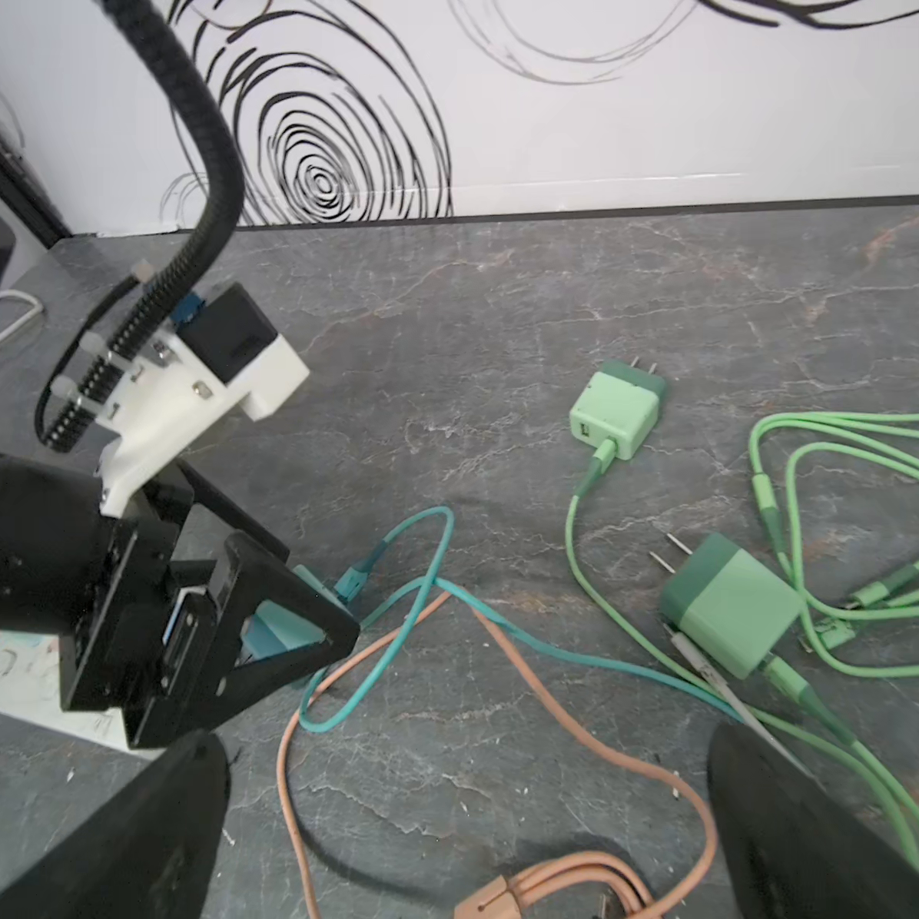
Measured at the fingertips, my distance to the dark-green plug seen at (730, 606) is 0.17 m.
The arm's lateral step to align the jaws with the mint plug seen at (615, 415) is 0.08 m right.
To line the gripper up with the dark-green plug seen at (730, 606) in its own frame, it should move 0.11 m right and 0.07 m down.
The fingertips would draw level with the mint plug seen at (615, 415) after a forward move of 0.21 m.
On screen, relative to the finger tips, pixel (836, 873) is lower.
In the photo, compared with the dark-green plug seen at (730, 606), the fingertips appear lower.
